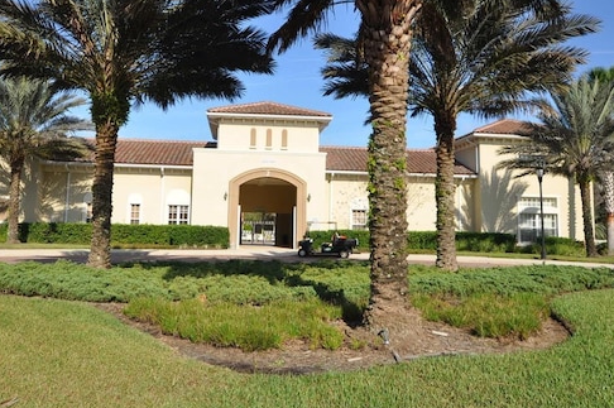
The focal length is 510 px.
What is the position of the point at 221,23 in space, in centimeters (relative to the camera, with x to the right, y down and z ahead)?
(-202, -428, 1180)

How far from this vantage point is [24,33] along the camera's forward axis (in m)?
10.5

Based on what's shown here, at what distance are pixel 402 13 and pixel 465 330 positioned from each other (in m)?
4.42

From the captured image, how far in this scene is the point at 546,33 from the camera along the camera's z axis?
13398 mm

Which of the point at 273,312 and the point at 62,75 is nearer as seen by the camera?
the point at 273,312

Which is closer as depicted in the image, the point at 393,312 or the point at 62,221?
the point at 393,312

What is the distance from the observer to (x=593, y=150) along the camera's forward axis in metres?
25.6

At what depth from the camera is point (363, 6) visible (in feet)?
23.9

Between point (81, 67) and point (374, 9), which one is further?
point (81, 67)

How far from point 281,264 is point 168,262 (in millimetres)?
3301

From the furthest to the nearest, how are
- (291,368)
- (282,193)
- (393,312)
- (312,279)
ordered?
(282,193)
(312,279)
(393,312)
(291,368)

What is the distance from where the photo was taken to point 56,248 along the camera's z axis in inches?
922

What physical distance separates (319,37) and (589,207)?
18612 millimetres

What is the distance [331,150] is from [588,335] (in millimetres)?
28642

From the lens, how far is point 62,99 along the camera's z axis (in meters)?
26.7

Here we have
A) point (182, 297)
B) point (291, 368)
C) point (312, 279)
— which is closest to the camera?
point (291, 368)

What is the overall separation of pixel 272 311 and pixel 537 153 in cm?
2335

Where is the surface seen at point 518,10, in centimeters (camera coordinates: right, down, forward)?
(534, -489, 1286)

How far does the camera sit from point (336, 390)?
4.37 m

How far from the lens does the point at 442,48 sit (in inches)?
452

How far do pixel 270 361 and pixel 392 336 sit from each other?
163 cm

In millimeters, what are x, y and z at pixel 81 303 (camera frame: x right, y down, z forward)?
(-3670, 1620, 8240)

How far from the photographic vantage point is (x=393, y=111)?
7038 millimetres
